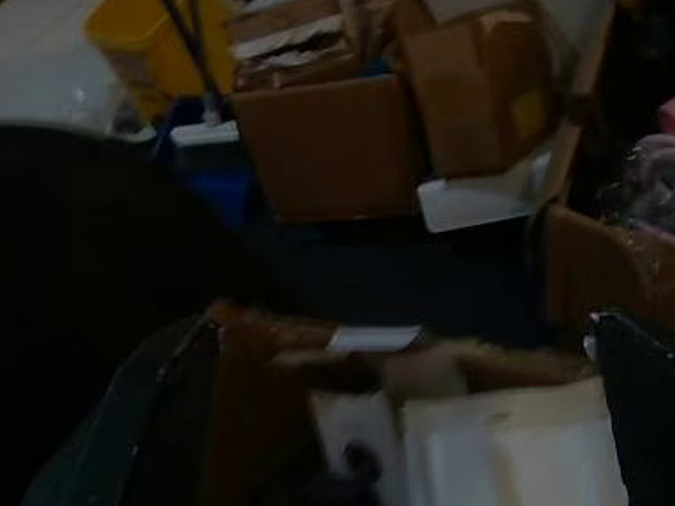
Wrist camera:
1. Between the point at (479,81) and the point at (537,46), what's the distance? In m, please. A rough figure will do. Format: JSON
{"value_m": 0.12}
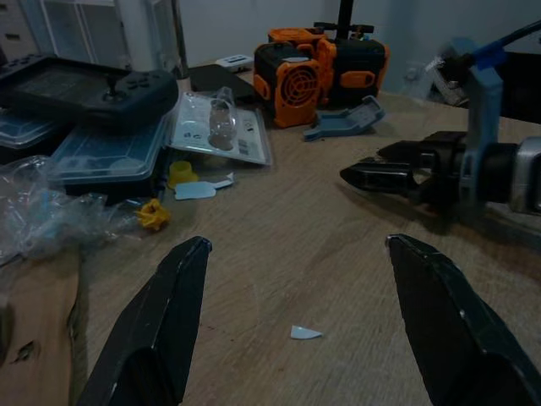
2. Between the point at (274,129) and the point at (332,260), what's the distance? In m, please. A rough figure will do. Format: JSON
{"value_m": 0.22}
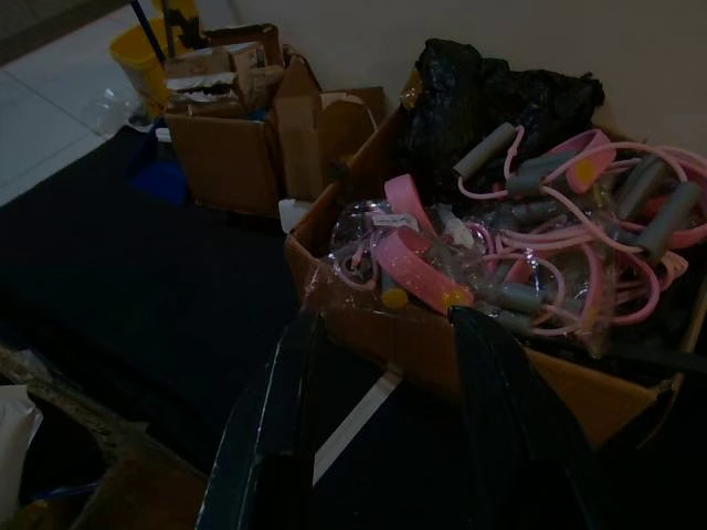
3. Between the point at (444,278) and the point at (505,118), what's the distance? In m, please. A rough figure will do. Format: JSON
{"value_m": 0.29}
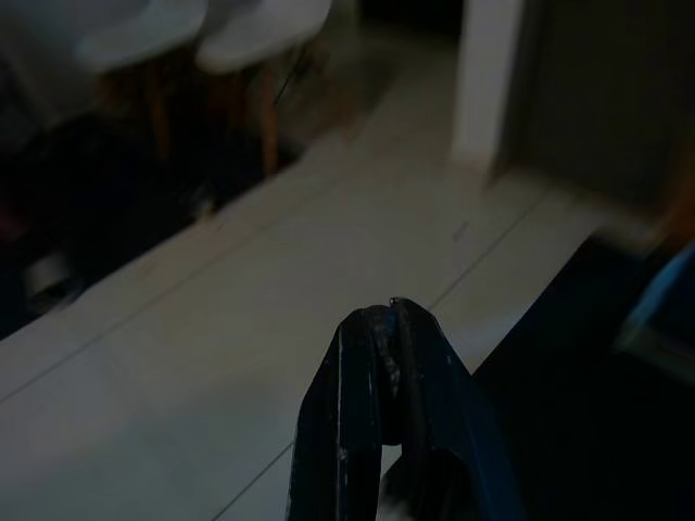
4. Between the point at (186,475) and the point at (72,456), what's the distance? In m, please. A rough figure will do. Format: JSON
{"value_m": 0.26}
